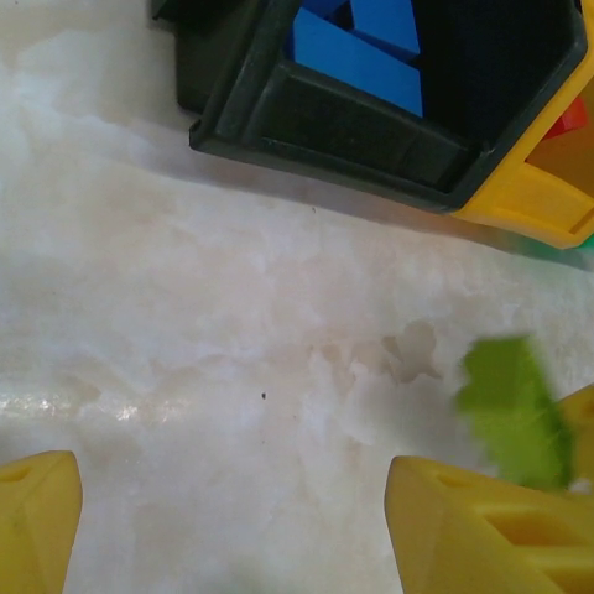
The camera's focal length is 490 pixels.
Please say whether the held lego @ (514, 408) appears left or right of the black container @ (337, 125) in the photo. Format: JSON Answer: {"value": "right"}
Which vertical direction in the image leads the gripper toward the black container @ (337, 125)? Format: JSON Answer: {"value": "up"}
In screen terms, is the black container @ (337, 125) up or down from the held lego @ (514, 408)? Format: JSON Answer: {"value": "up"}
